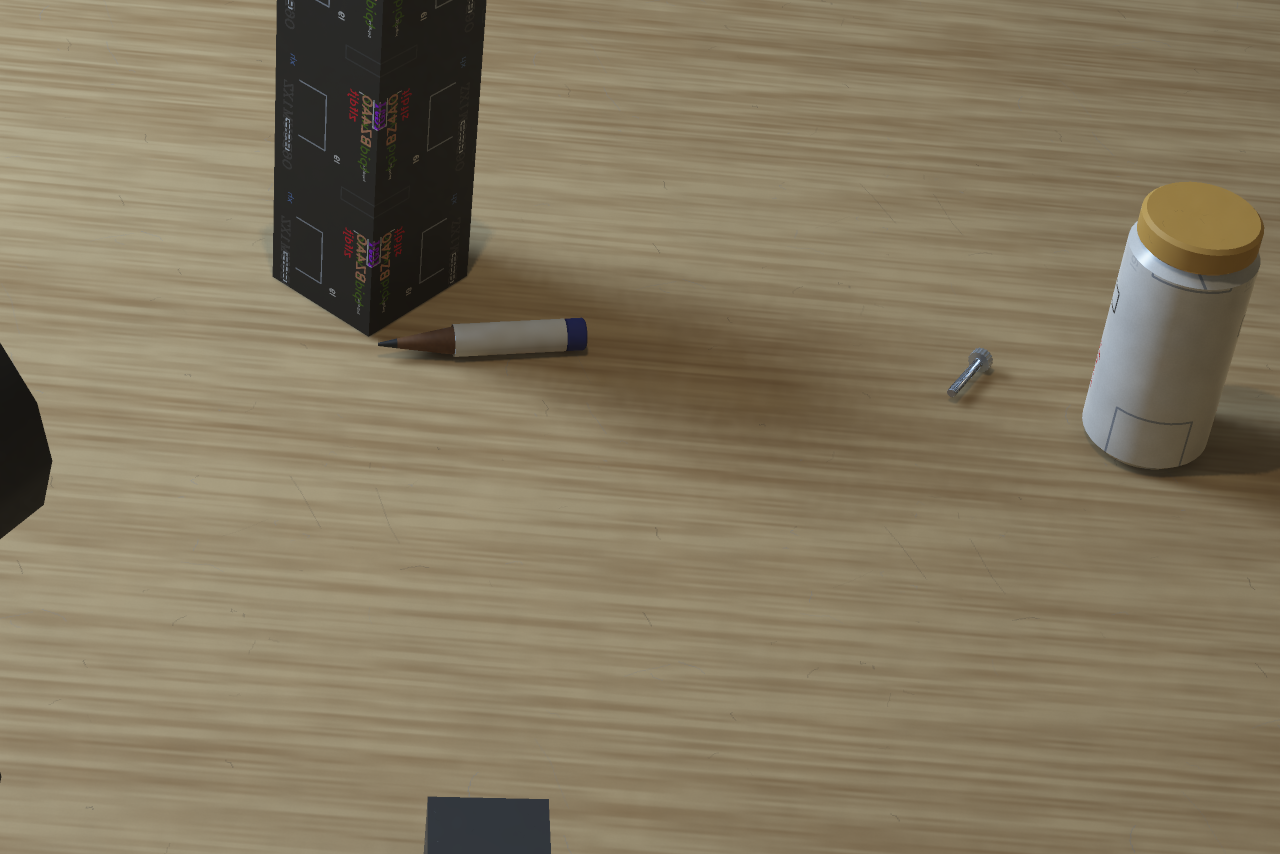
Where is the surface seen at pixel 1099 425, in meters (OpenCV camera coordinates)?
(0.227, -0.001, 1.379)

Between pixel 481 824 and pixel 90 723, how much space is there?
0.636ft

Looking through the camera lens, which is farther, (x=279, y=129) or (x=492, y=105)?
(x=492, y=105)

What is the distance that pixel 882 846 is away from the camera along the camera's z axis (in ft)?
3.86

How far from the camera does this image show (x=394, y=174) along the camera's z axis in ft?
4.43

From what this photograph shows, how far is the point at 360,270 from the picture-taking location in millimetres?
1382

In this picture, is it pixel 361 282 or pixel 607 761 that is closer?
pixel 607 761

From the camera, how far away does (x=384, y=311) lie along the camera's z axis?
140.3 cm

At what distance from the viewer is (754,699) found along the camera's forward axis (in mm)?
1236

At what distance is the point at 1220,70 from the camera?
1.68 m

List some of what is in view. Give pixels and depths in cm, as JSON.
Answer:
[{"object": "jar", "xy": [1173, 325], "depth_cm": 132.0}]

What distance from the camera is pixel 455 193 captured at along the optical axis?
140.2 centimetres

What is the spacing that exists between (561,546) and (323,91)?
247mm

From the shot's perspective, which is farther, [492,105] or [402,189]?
[492,105]

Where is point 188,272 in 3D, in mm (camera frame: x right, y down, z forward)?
(-231, -79, 1430)

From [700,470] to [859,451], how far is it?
82mm

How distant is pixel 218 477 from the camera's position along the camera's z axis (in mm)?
1313

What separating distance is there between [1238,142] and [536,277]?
44.1cm
